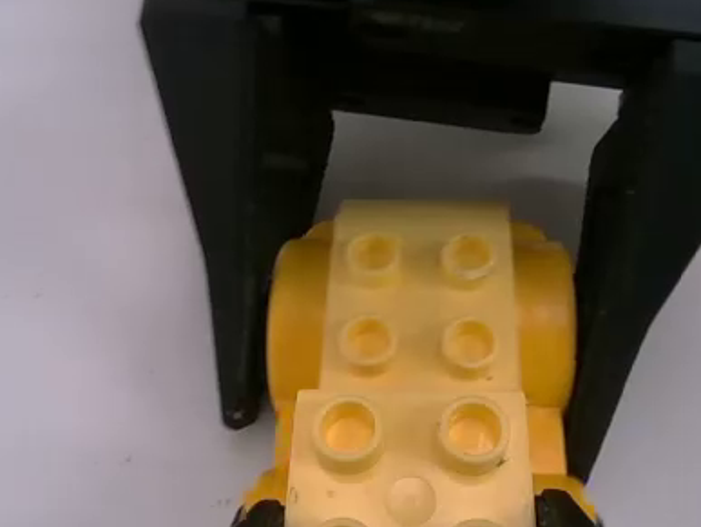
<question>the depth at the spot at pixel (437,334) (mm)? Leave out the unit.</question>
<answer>112</answer>
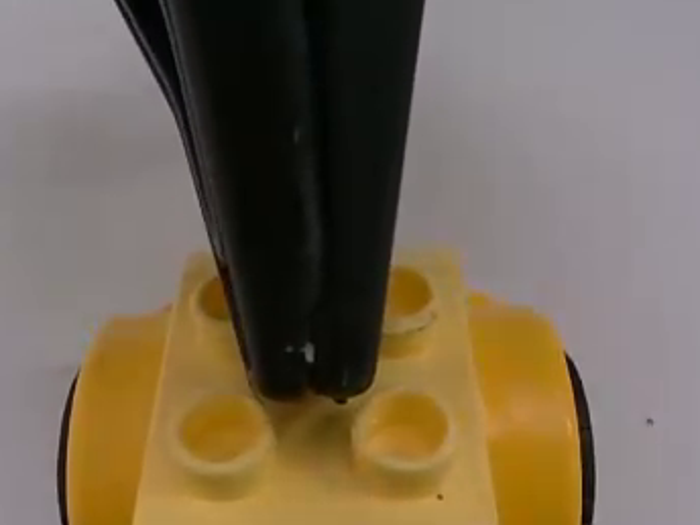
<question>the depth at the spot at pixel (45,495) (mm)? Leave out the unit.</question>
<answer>112</answer>
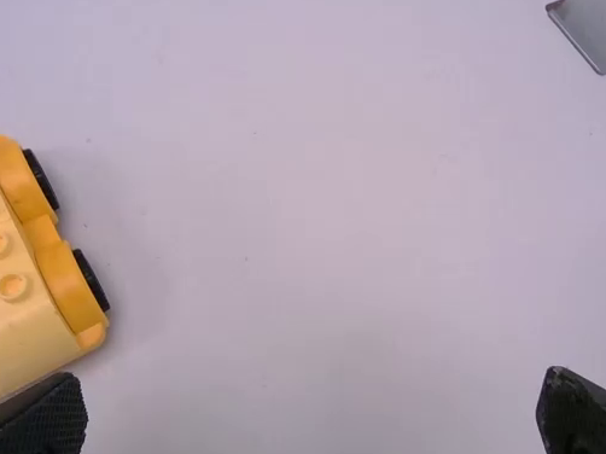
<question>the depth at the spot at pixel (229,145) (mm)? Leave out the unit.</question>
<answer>235</answer>
